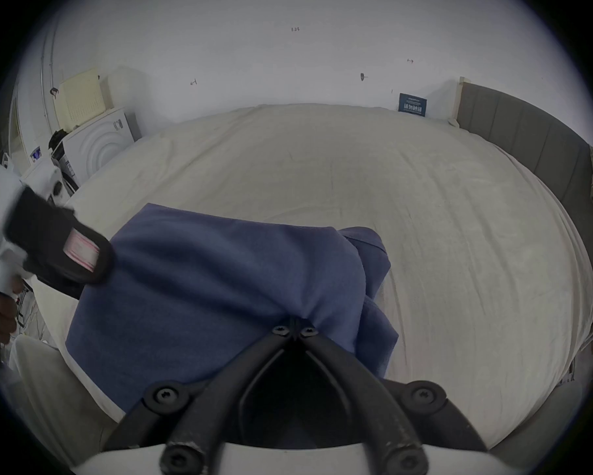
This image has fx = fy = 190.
- depth from camera for the spot at pixel x=199, y=120
Use cm.
- I'd estimate 76.8 centimetres.
- depth of the spot at pixel x=350, y=287
Use cm.
- About 11.4 centimetres.
- Tell me: the spot at pixel x=320, y=102 or the spot at pixel x=265, y=216, which is nearer the camera?
- That would be the spot at pixel x=265, y=216.
- What's the straight distance from the spot at pixel x=320, y=102 over to the spot at pixel x=265, y=216 in cm?
- Straight line: 99.1 centimetres.
- Estimate the camera's range to the spot at pixel x=316, y=112. Use cm.
- About 57.0 centimetres from the camera.
- the camera and the spot at pixel x=303, y=123 more than 20 centimetres apart? Return a boolean.
- true
- In this picture, how far from the camera is the spot at pixel x=272, y=271 in cm?
- The spot at pixel x=272, y=271 sits about 12.1 centimetres away.
- Could you tell me how far apart the spot at pixel x=350, y=287 and the spot at pixel x=272, y=271 really are in cm?
- About 5.2 centimetres, straight-line.
